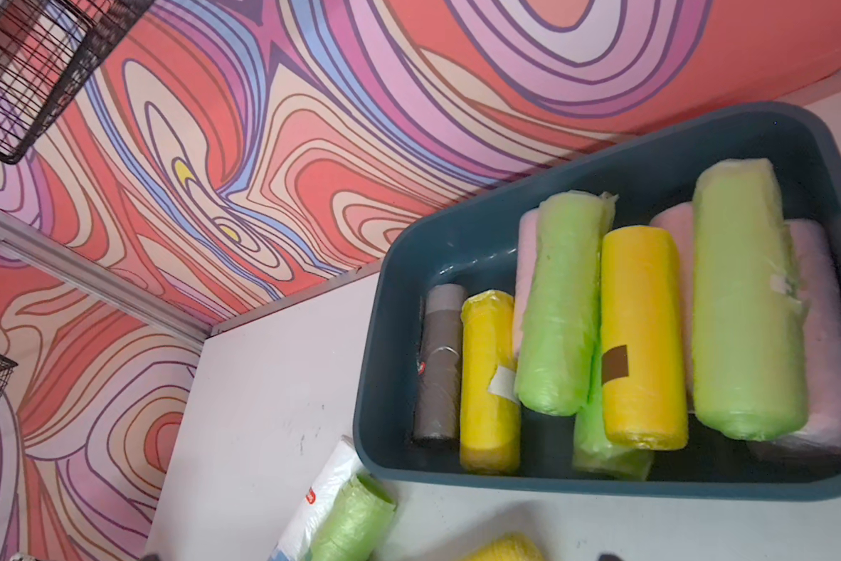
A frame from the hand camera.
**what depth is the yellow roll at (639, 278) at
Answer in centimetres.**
31.2 cm from the camera.

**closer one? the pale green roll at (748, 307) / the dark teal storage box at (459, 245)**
The pale green roll is nearer.

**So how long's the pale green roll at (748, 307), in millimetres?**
Maybe 155 mm.

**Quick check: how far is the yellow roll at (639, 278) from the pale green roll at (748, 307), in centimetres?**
roughly 6.2 cm

